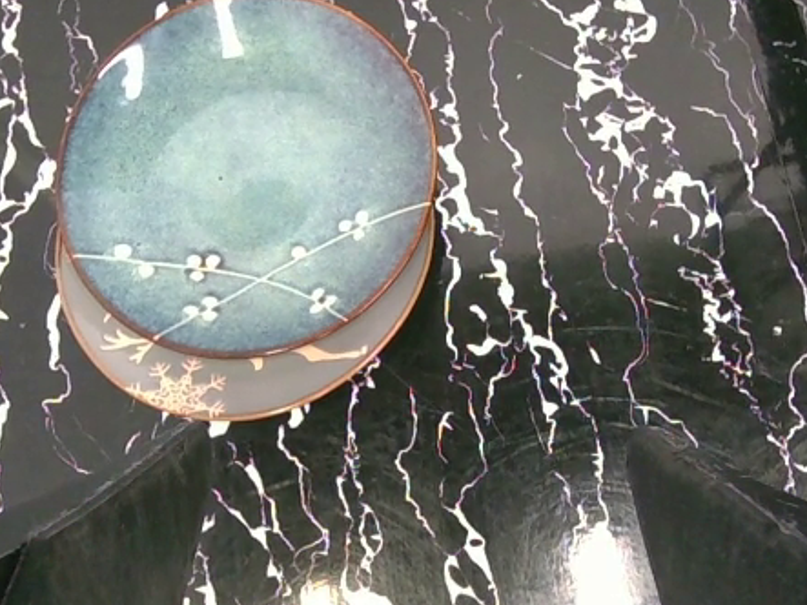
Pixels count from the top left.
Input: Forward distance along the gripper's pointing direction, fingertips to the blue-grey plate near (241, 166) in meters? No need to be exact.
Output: 0.26 meters.
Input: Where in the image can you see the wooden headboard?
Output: Not in frame.
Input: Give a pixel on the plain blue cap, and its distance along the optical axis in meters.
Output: No plain blue cap visible.
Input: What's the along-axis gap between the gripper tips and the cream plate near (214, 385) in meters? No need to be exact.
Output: 0.15 meters.
